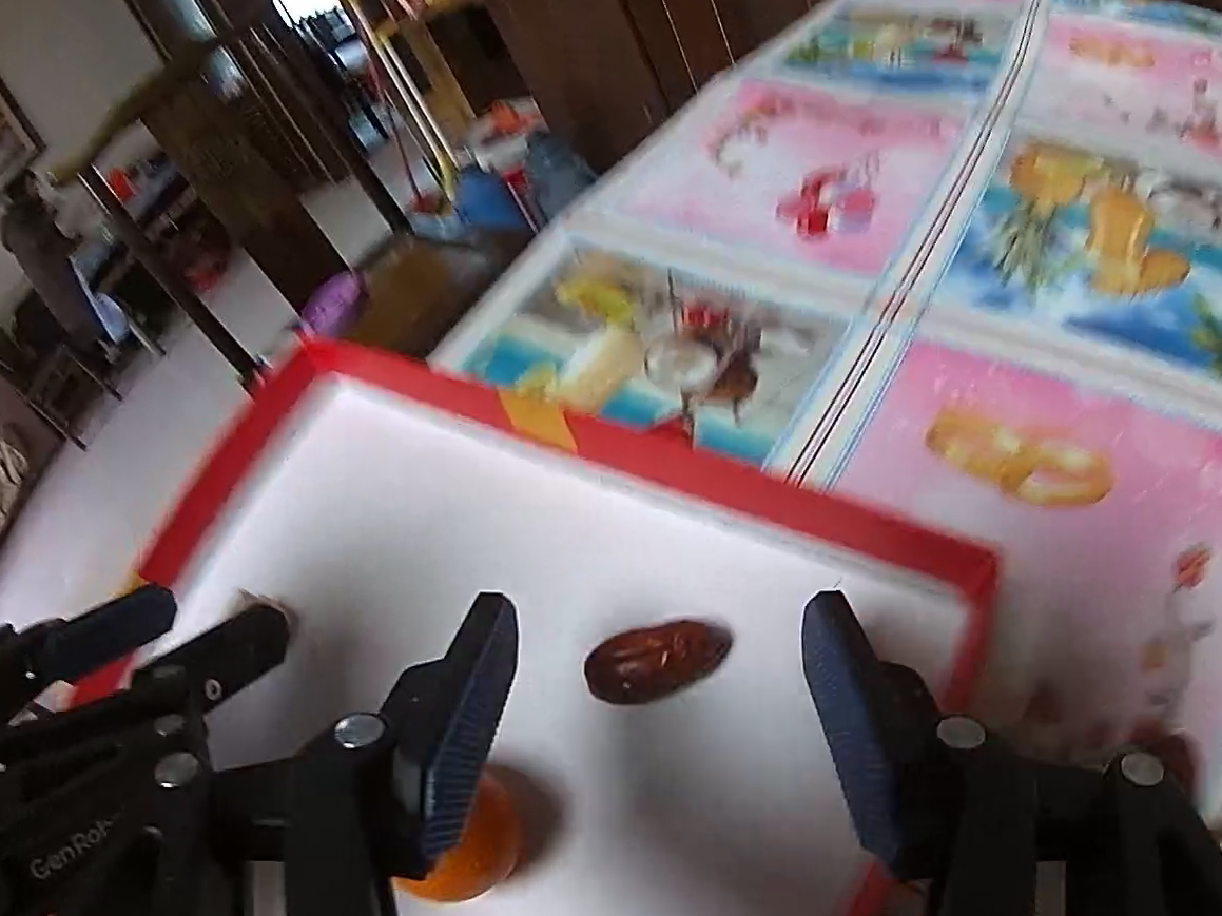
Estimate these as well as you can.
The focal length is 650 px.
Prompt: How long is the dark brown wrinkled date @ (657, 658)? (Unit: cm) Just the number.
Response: 3.5

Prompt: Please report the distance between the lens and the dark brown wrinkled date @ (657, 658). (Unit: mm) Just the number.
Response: 137

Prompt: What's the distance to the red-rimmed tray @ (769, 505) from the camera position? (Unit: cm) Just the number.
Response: 14.7

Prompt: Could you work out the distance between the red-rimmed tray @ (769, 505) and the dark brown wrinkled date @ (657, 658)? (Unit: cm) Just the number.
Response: 4.3

